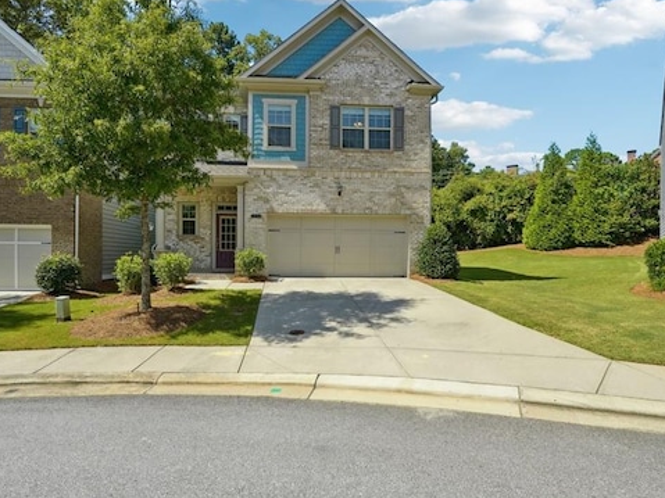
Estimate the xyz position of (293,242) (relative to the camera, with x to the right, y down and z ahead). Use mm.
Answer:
(-1452, -259, 17085)

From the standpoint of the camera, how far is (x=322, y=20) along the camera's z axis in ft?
56.7

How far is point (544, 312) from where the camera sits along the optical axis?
10.4 metres

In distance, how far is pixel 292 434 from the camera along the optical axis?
4.61 meters

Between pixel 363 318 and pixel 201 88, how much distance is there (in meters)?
5.83

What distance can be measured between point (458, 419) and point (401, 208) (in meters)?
12.5

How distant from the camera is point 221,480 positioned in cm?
370

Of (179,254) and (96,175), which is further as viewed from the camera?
(179,254)

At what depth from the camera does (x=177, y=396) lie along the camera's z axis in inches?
227

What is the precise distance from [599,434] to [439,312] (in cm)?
591

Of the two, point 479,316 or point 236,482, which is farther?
point 479,316

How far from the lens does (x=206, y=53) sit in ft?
30.4

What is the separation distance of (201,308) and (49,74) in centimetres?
571

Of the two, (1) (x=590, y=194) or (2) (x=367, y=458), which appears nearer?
(2) (x=367, y=458)

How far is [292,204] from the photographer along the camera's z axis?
16776 millimetres

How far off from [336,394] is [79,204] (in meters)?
13.3

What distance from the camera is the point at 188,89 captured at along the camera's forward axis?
29.1 ft

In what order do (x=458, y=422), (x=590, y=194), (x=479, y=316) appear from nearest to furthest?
1. (x=458, y=422)
2. (x=479, y=316)
3. (x=590, y=194)

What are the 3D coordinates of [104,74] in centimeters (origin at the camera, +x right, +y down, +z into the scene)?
(-410, -315, 816)

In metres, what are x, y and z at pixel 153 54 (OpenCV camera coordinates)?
(-3.32, -3.59, 8.43)

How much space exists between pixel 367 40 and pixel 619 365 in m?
13.9

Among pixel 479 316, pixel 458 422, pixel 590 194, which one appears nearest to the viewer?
pixel 458 422

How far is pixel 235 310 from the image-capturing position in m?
10.8
